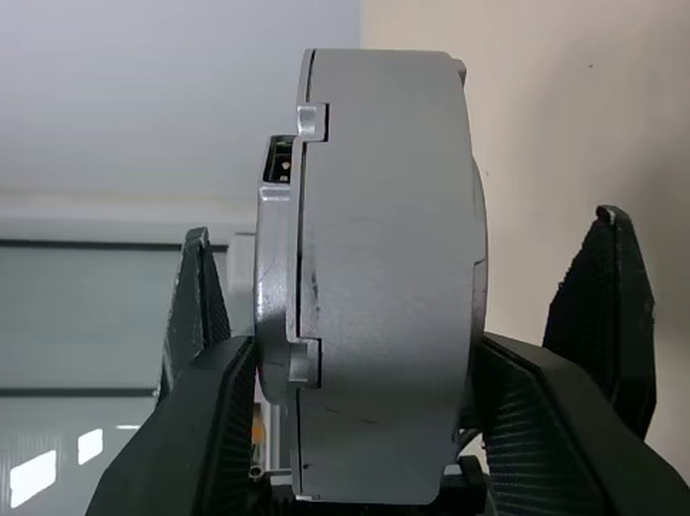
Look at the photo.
The thinner grey round plate located at (x=279, y=290) is how far from the camera? Report lengths in centimeters. Number only.

9.2

what depth is the motor housing located at (x=390, y=205) at
Report lengths in centimeters. Number only.

9.3

What's the depth to point (x=502, y=393)? Report lengths in centimeters. Number only.

8.5

Point (x=424, y=283): less than 6 cm from camera? Answer yes or no.

no

